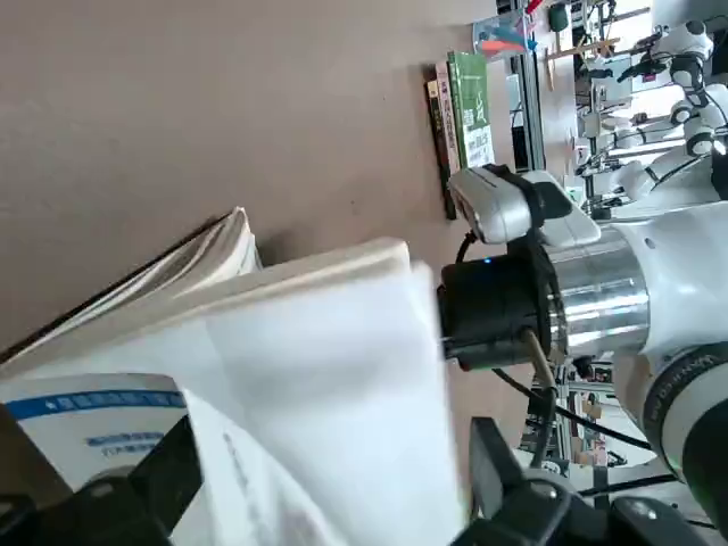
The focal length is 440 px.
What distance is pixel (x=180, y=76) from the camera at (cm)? 26.6 cm.
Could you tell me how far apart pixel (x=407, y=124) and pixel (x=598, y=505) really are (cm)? My estimate is 56.8 cm.
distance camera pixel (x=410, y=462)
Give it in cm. Looks like 16.3 cm.
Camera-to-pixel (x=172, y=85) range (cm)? Approximately 26.0 cm.
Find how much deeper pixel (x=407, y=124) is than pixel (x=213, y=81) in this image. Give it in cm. Depth difference is 27.6 cm.
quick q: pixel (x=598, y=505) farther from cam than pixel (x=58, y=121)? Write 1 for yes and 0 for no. 1
